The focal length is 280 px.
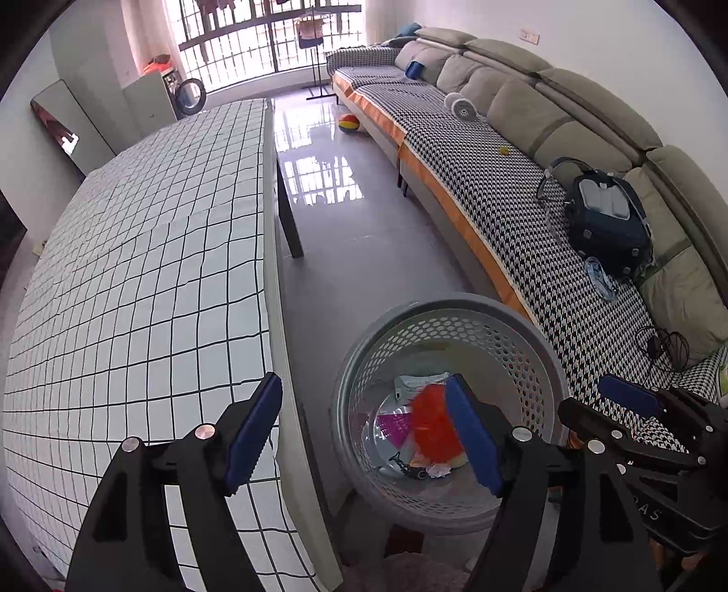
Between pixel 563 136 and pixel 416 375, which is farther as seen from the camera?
pixel 563 136

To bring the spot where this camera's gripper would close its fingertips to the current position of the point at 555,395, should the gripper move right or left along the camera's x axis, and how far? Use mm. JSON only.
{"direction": "right", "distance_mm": 222}

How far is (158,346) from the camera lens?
256mm

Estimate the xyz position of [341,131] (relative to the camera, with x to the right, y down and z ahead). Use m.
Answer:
(-0.190, -1.424, 1.969)

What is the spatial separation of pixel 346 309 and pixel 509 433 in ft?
3.50

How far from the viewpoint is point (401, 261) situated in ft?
4.14

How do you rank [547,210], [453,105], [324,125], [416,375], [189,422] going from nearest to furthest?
[189,422], [416,375], [547,210], [453,105], [324,125]

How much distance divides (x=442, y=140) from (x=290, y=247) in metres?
0.81

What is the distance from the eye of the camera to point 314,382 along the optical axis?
0.98 metres

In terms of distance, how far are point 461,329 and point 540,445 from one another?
0.29m

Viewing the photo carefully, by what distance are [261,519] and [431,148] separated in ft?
3.86

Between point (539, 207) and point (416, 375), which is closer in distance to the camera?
point (416, 375)

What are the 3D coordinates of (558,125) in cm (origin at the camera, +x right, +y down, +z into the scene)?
(87.3, -81.0, 82.8)

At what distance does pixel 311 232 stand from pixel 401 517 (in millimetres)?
1332

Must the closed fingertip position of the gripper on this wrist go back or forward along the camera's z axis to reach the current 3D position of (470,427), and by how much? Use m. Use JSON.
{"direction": "back", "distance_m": 0.041}

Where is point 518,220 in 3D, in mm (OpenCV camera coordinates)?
(481, -262, 745)

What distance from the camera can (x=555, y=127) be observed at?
83.6cm

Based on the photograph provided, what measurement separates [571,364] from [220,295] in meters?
0.74

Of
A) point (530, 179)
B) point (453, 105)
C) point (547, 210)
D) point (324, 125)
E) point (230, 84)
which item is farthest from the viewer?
point (230, 84)

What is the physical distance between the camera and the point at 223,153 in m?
0.47

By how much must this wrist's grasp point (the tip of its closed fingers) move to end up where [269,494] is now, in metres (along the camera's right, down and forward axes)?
(-0.080, 0.125, 0.055)

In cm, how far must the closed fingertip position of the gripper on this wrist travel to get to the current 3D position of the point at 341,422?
14.2

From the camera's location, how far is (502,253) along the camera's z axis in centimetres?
72.1

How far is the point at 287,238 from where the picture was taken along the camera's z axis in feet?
3.80

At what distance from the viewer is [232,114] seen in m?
0.59

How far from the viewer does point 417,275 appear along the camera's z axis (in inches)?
48.09
